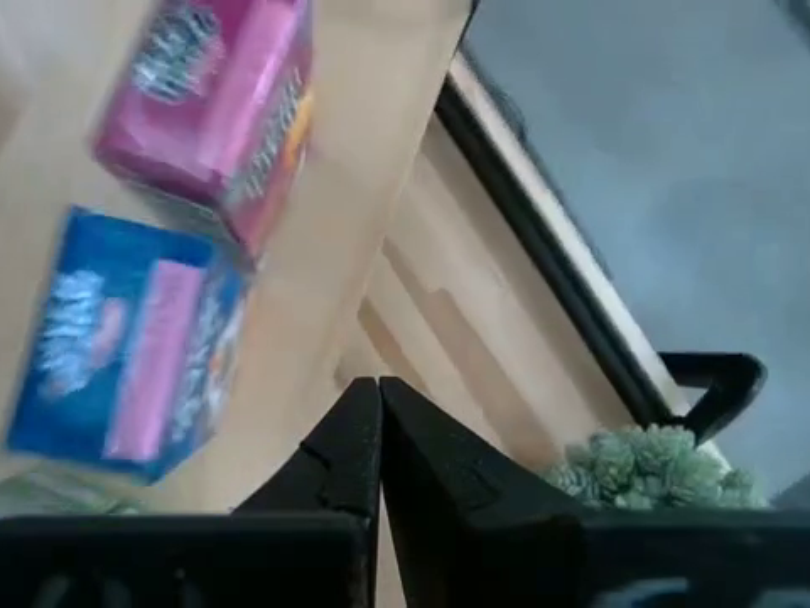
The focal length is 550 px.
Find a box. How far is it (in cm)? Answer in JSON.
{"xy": [130, 360], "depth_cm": 14.4}
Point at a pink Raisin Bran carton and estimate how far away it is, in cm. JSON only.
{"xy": [203, 135], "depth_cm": 14.9}
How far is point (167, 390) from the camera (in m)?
0.146
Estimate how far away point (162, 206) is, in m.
0.169
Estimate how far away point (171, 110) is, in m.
0.149
